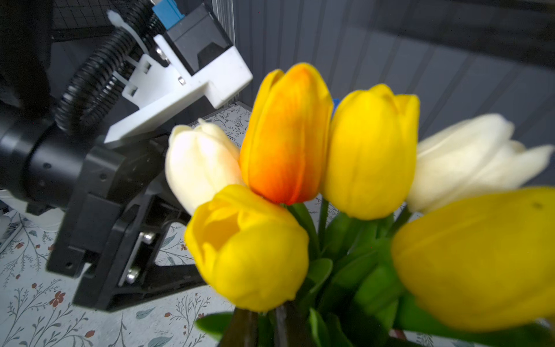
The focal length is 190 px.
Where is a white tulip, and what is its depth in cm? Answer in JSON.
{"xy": [203, 169], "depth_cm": 7.8}
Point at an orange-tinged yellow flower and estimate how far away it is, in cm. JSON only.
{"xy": [282, 162], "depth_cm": 6.7}
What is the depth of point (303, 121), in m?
0.061
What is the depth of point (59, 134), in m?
0.099
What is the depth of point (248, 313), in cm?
6.2
